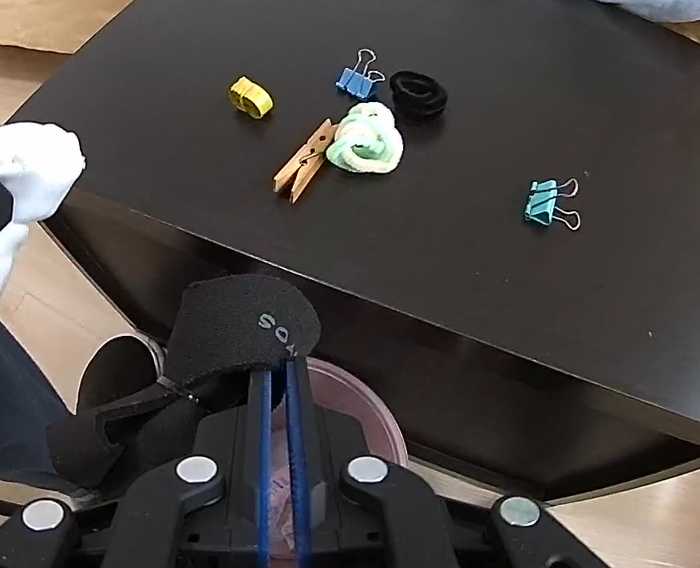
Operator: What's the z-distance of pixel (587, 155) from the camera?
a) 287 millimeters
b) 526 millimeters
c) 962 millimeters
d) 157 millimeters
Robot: a) 287 millimeters
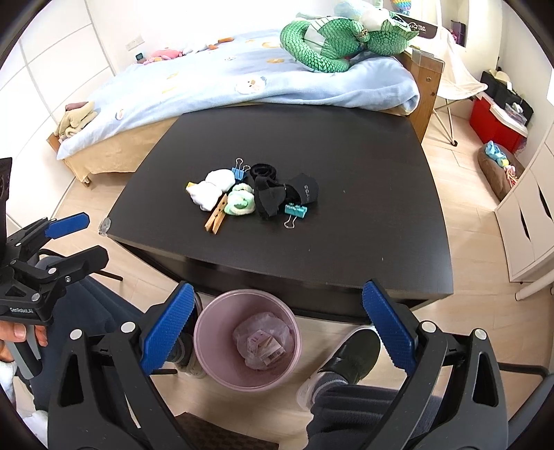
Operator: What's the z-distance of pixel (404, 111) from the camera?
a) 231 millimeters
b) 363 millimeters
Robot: b) 363 millimeters
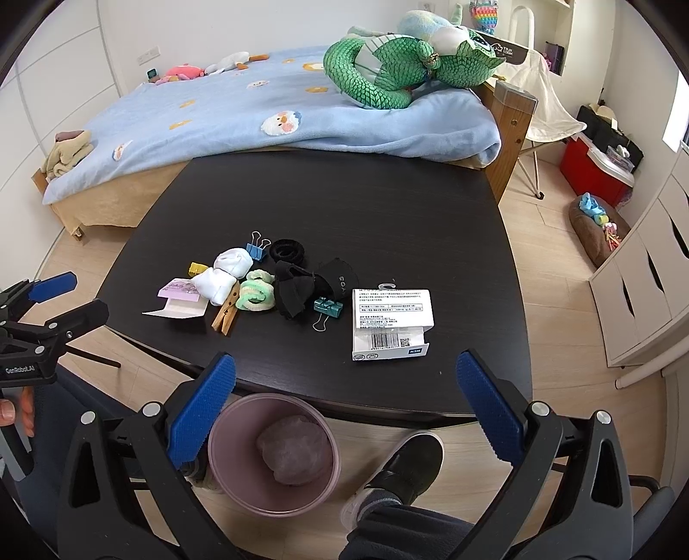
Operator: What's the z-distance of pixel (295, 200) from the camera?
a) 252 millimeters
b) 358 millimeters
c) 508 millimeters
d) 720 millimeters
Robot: b) 358 millimeters
